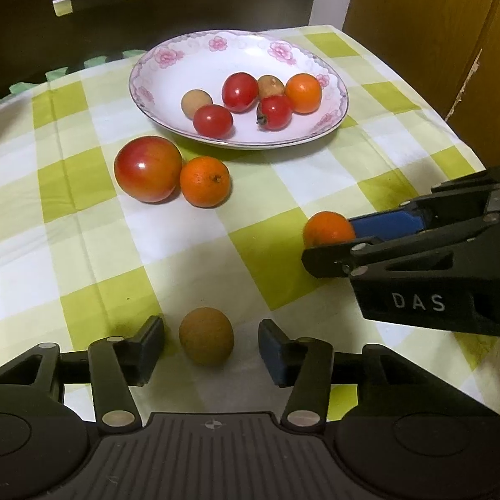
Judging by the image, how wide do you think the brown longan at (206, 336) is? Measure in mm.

27 mm

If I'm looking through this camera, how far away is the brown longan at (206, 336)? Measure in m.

0.15 m

